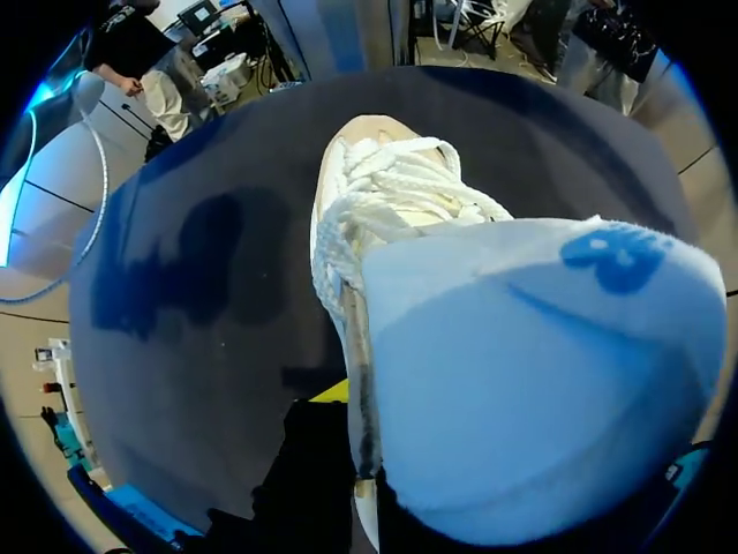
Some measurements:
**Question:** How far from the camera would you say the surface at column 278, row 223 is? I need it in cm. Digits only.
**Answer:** 20

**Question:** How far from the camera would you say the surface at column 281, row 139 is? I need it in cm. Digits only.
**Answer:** 21

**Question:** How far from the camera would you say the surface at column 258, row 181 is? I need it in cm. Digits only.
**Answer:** 21

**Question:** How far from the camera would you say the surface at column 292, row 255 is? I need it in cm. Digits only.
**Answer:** 19

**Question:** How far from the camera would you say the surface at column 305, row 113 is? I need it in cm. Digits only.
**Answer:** 22

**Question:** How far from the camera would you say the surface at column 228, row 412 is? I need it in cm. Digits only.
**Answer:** 18

